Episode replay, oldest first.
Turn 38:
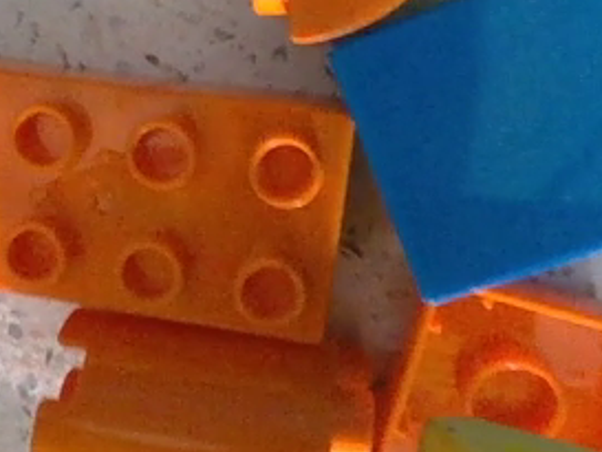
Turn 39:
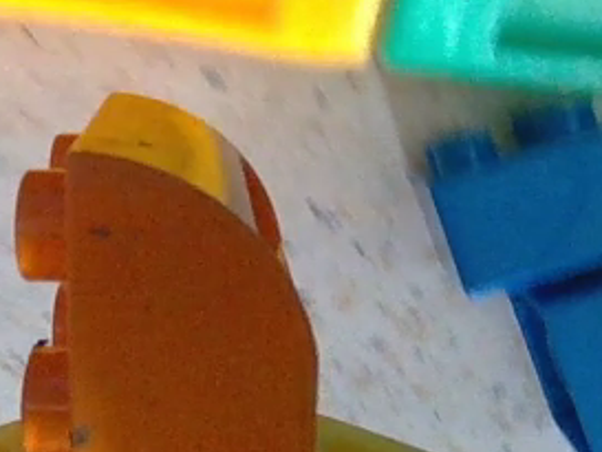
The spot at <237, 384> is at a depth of 7 centimeters.
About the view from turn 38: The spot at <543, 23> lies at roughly 10 centimeters from the camera.
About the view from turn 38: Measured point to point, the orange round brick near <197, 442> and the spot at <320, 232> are 3 centimeters apart.
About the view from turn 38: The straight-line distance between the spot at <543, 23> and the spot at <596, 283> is 5 centimeters.
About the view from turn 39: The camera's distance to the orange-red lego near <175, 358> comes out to 7 centimeters.
